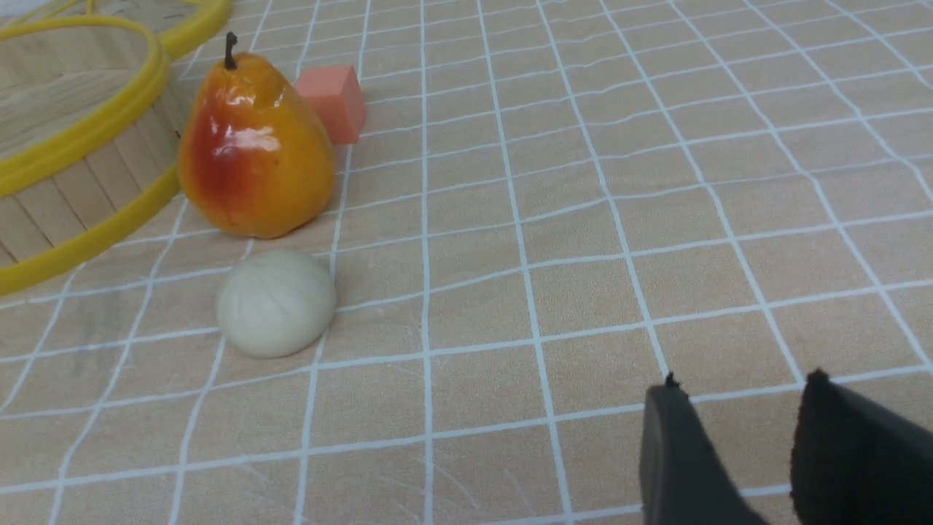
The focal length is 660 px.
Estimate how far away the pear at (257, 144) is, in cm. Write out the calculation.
Physical size ≈ 8.0 cm
Edge pixels: (204, 216), (298, 91)
Apparent size = sqrt((298 - 204)^2 + (216 - 91)^2) = 156 px
Distance from the camera = focal length * physical size / apparent size = 660 * 8.0 / 156 = 33.8 cm
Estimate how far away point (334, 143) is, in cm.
42.4
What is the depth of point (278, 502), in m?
0.247
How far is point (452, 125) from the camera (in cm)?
42.4
